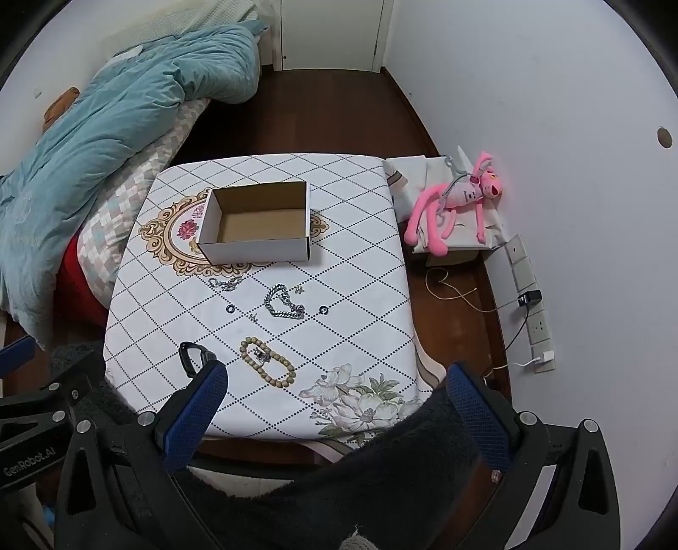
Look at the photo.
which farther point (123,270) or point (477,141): point (477,141)
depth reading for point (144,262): 416 millimeters
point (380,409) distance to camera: 355 millimeters
